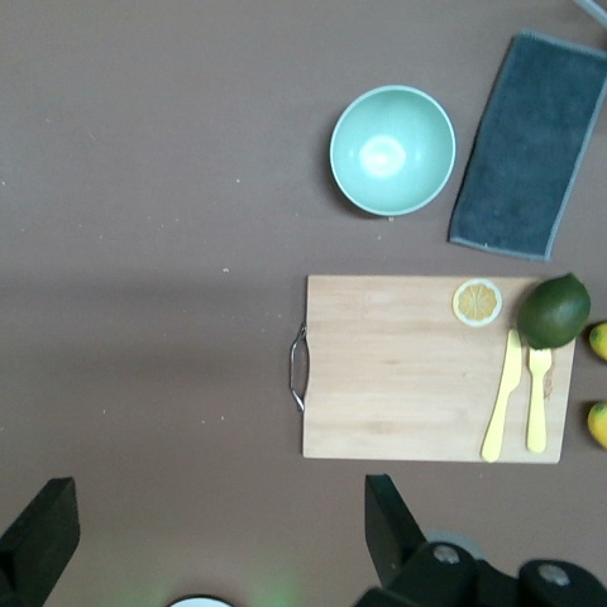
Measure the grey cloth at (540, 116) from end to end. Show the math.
Real size ≈ 24.1 cm
Edges: (492, 252), (566, 44)
Apparent size = √((566 − 492)² + (252 − 44)²) = 221 px
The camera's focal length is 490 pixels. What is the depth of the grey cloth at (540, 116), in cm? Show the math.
Depth = focal length × real size ÷ apparent size = 490 × 24.1 ÷ 221 = 53.4 cm
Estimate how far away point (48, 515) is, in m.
0.128
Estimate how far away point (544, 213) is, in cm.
57.4
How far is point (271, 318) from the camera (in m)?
0.612
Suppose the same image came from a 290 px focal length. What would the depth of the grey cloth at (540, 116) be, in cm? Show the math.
Depth = focal length × real size ÷ apparent size = 290 × 24.1 ÷ 221 = 31.6 cm
